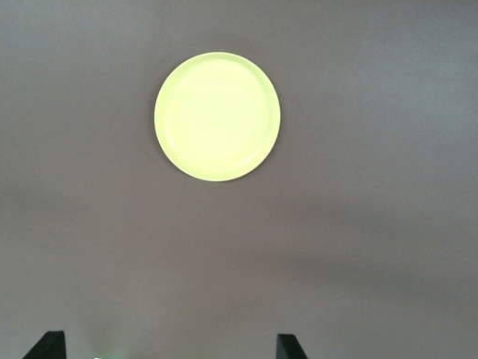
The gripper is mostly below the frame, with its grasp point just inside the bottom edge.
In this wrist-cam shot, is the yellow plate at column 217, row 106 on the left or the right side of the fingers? right
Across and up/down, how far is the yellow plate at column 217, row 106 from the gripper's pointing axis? 4.3 cm right and 17.3 cm up
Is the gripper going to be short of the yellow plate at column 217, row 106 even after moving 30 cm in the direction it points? yep
